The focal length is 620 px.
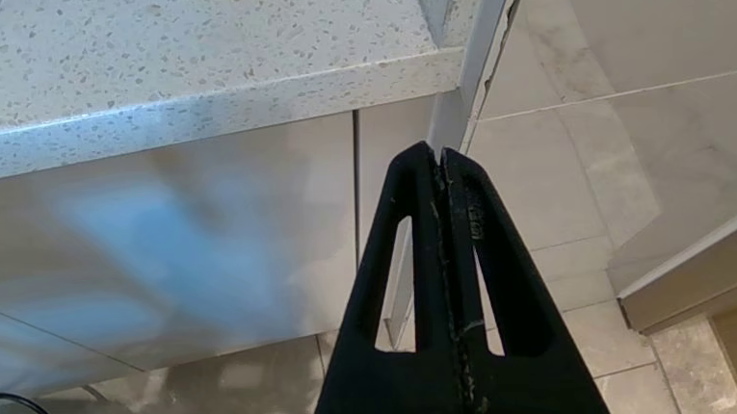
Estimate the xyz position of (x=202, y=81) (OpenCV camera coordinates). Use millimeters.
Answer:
(-77, -59, 291)

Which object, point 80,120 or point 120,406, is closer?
point 80,120

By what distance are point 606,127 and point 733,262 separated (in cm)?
45.8

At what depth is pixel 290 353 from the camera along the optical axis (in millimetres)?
1033

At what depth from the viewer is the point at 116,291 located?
2.000ft

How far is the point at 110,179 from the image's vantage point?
0.39 m

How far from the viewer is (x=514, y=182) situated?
1.514 feet

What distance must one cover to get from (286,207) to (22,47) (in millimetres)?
241

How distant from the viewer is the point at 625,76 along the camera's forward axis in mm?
346

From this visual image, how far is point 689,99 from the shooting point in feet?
1.29

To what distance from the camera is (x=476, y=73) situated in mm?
310

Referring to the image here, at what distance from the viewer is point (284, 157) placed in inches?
16.61

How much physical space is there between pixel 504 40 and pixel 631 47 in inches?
3.22

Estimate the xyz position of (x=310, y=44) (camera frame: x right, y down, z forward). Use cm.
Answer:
(-2.8, -7.9, 30.1)

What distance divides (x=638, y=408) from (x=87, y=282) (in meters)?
0.78

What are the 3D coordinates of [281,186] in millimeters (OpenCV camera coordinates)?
(-64, -16, 466)

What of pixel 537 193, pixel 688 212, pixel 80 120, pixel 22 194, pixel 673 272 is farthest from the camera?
pixel 673 272

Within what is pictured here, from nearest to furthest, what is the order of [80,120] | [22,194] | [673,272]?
[80,120], [22,194], [673,272]

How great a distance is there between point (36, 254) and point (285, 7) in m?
0.31

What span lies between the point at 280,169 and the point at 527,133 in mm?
172

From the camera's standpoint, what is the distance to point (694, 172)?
53.1cm

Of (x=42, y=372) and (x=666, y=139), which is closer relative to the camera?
(x=666, y=139)

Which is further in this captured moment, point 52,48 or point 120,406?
point 120,406
